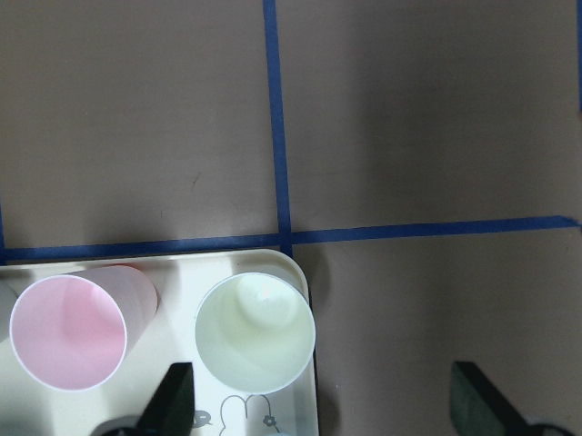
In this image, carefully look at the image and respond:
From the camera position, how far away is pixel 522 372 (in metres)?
0.326

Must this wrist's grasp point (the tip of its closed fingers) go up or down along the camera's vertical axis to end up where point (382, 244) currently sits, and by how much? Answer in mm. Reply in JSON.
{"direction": "up", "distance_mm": 38}

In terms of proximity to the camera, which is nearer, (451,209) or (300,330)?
(300,330)

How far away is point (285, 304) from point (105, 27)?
251 millimetres

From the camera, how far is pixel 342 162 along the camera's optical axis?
31.8 centimetres

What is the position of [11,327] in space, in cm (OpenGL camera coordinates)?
(-17.2, -6.7, -25.4)

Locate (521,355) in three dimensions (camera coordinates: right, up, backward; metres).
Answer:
(0.176, -0.107, -0.325)

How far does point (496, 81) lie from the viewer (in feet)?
1.016

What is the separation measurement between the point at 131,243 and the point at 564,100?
0.344 m

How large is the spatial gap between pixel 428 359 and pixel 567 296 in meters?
0.116

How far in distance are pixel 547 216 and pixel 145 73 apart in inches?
12.67

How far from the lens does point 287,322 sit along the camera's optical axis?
0.318m

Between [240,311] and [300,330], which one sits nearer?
[300,330]

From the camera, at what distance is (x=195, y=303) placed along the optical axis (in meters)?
0.328

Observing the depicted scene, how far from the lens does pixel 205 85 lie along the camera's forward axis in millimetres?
317

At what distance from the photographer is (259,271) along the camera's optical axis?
1.054ft

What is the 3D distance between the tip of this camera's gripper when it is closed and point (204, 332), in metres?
0.129

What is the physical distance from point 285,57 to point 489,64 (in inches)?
5.94

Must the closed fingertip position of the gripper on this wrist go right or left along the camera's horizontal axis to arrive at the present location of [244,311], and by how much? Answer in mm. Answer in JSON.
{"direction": "left", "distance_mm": 51}

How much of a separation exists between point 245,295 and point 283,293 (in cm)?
3.0

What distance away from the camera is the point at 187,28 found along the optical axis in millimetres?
314

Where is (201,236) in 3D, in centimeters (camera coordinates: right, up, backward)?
(-7.2, -1.5, -32.5)

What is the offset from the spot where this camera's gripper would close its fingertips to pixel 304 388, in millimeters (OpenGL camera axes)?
(-4, -76, -169)

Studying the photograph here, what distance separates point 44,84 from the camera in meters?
0.321
